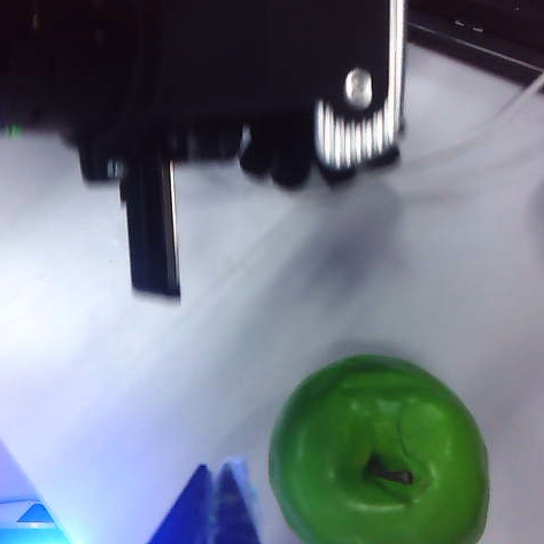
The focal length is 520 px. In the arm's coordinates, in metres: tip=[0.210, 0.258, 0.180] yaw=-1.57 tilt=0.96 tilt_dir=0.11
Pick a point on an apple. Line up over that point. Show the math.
Apple: at (378, 451)
Where the gripper would land: (283, 478)
Gap right in the picture: about 0.034 m
Gap up in the picture: about 0.009 m
Picture right, in the arm's axes = (cos(yaw), sin(yaw)) = (cos(-1.57), sin(-1.57)) = (0.001, -1.000)
Picture up, in the arm's axes = (-sin(yaw), cos(yaw)) = (1.000, 0.001)
Move = gap right * picture right + gap up * picture up = 0.034 * (0.001, -1.000) + 0.009 * (1.000, 0.001) = (0.009, -0.034) m
New position = tip + move = (0.210, 0.258) + (0.009, -0.034) = (0.219, 0.224) m
Distance to move = sqrt(0.009^2 + (-0.034)^2) = 0.035 m
Lined up before the move (within 0.02 m)? 0.035 >= 0.02, so no
